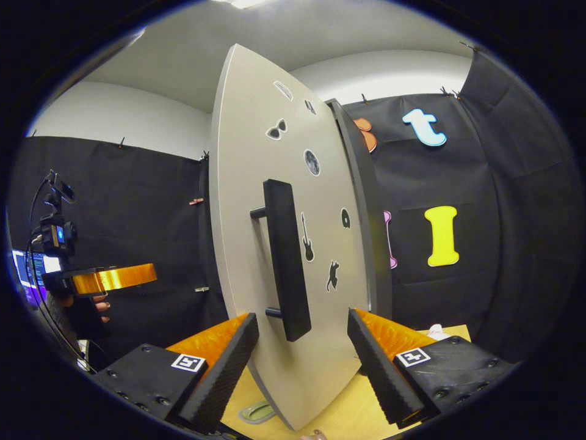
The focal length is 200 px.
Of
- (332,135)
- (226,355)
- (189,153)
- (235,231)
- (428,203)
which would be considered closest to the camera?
(226,355)

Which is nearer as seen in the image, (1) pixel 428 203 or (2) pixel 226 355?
(2) pixel 226 355

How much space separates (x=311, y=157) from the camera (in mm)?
273

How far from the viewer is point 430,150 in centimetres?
71.7

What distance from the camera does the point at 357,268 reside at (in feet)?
1.116

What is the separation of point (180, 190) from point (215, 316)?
1.052 m

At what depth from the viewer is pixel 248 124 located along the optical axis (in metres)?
0.176

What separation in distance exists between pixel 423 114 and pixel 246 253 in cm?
112.0

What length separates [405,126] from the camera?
766 millimetres

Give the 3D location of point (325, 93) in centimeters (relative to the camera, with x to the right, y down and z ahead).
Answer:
(20.2, -92.2, 101.0)

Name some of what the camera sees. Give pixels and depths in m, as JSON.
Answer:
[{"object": "door handle", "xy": [287, 256], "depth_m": 0.153}]

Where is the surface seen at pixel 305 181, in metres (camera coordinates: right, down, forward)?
(0.016, -0.056, 0.245)

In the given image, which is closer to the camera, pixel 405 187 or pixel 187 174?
pixel 405 187

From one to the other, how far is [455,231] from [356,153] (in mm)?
671

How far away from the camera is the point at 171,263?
1.090m

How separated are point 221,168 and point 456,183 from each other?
97.3cm

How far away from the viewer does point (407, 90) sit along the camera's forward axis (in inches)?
29.63

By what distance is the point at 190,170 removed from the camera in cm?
134.4
